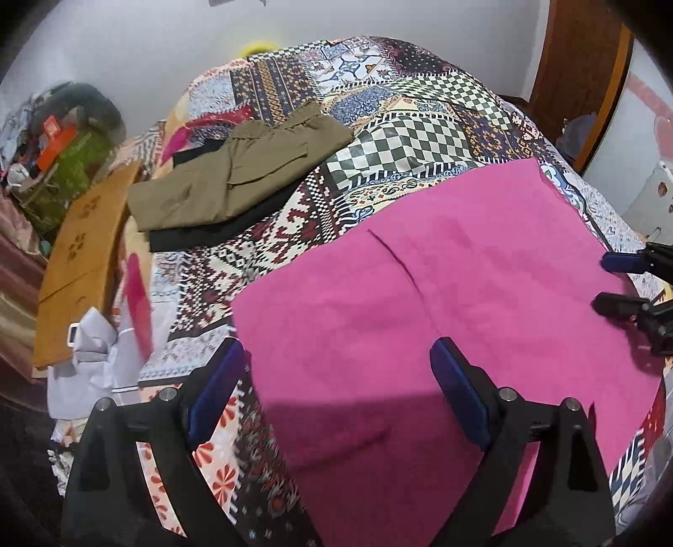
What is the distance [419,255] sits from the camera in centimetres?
13.8

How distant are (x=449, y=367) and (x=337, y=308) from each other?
5.9 cm

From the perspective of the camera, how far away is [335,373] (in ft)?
0.35

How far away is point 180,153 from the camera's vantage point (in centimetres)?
38.3

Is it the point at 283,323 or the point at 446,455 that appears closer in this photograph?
the point at 446,455

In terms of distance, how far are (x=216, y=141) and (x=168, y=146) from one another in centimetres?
15.3

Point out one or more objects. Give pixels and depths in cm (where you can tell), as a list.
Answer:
- patchwork bedspread (404, 138): 25.3 cm
- brown cardboard box (80, 260)
- black garment (202, 235): 29.9 cm

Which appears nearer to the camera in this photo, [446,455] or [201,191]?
[446,455]

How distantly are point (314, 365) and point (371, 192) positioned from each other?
0.16 m

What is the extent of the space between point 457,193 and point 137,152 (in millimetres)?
886

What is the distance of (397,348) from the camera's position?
109mm

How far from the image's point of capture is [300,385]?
0.11 m

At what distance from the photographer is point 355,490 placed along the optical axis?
7.6 centimetres

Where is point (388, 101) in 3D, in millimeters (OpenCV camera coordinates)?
(73, -246, 311)

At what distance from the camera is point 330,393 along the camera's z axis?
0.10 meters

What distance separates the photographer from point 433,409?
92 mm

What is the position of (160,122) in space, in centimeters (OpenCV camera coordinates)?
(-61.2, -51.4, 62.4)

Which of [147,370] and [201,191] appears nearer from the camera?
[147,370]
